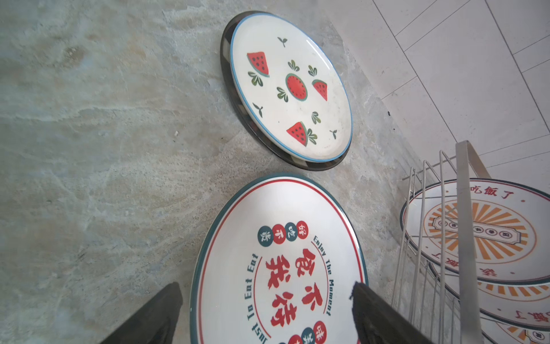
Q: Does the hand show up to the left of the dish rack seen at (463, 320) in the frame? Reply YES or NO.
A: YES
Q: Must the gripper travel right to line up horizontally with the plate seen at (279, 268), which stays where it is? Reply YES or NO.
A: YES
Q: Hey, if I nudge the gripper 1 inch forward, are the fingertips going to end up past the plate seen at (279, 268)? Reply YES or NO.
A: NO
